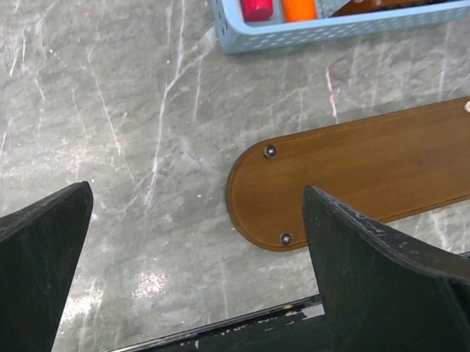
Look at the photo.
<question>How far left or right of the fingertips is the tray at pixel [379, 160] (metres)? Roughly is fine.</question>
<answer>0.16 m to the right</answer>
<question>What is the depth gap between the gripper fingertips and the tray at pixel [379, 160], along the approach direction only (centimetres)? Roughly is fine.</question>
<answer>~13 cm</answer>
